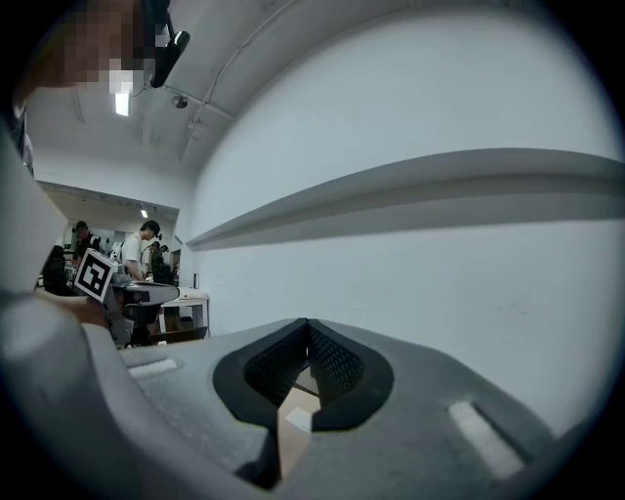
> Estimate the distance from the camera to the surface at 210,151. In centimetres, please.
189.1 cm.
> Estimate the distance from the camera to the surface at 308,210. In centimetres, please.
72.1 cm.
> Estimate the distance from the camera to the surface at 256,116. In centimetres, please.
96.1 cm.
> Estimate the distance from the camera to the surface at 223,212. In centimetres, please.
100.9 cm.
